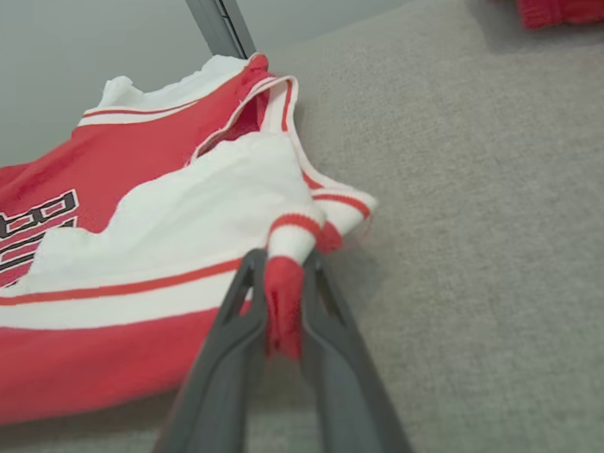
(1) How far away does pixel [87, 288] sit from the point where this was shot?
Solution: around 6.3 in
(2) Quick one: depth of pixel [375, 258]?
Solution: around 6.2 in
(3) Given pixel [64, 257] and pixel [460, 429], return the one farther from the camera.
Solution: pixel [64, 257]
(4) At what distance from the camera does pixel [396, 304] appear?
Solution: around 5.6 in
